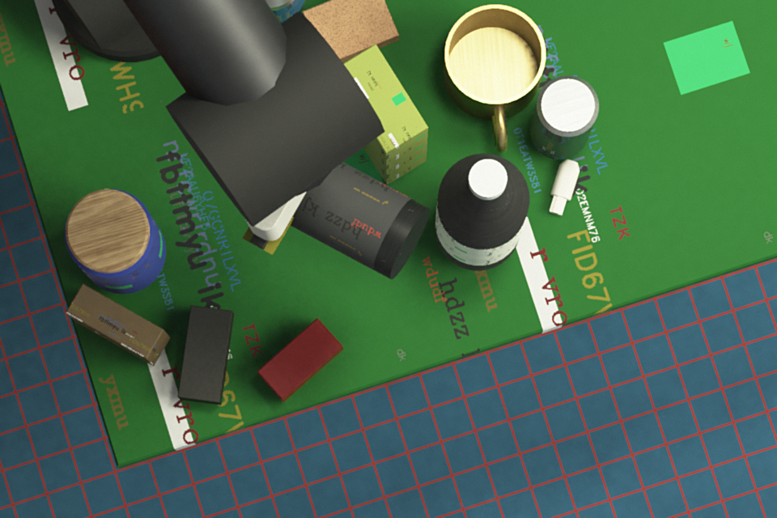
### The block seen at (205, 354) — how long is it?
1. 0.08 m
2. 0.06 m
1. 0.08 m

### How long is it, the box seen at (118, 324)?
1. 0.09 m
2. 0.17 m
1. 0.09 m

### How broad is the box seen at (118, 324)?
1. 0.02 m
2. 0.03 m
3. 0.01 m
2. 0.03 m

### Not the pixel distance, the real one: how far is the bottle seen at (481, 211) from the block seen at (205, 354)?
1. 0.64 m
2. 0.17 m
3. 0.09 m
4. 0.33 m
4. 0.33 m

### What's the distance to the bottle seen at (481, 211) from the camera position?
1. 0.35 m
2. 0.67 m
3. 2.35 m
4. 1.25 m
3. 2.35 m

### the block seen at (205, 354), width
1. 0.07 m
2. 0.04 m
2. 0.04 m

